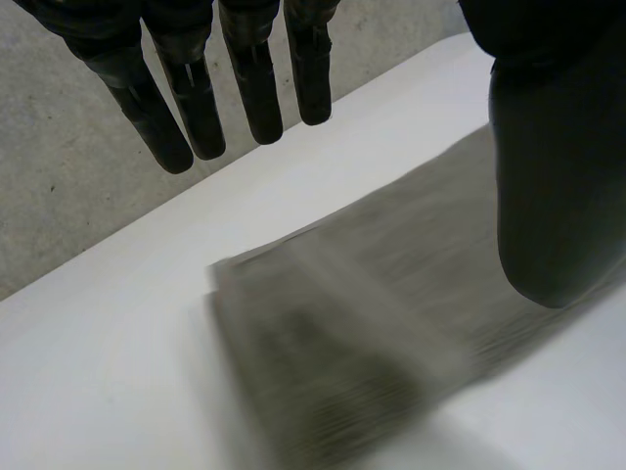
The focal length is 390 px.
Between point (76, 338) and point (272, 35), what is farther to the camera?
point (272, 35)

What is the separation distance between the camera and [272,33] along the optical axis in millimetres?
669

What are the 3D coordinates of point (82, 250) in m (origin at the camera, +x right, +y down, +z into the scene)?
(-0.354, 0.018, 0.584)

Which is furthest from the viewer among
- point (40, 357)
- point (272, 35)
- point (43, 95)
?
point (272, 35)

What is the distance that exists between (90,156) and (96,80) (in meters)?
0.11

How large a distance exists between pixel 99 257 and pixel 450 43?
794mm

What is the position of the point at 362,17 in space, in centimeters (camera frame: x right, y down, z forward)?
(9.7, -44.2, 76.2)

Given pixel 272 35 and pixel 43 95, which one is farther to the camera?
pixel 272 35

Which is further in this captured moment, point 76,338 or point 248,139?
point 248,139

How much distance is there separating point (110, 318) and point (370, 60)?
2.269 feet

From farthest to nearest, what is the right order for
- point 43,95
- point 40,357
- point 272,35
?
point 272,35, point 43,95, point 40,357

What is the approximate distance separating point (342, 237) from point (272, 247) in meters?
0.08

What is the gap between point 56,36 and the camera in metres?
0.50

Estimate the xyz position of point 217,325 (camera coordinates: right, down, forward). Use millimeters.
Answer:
(-83, 75, 329)

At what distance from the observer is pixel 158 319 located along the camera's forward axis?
1.200ft

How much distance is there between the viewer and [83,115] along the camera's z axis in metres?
0.54

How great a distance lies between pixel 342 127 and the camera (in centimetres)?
62.5

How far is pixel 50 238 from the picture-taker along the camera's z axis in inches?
21.99

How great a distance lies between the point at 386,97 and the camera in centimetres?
67.1

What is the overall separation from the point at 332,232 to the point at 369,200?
0.06 m

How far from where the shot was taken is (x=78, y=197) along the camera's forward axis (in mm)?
566

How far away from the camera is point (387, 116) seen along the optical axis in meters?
0.60

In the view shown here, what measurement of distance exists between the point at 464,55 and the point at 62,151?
0.69 metres
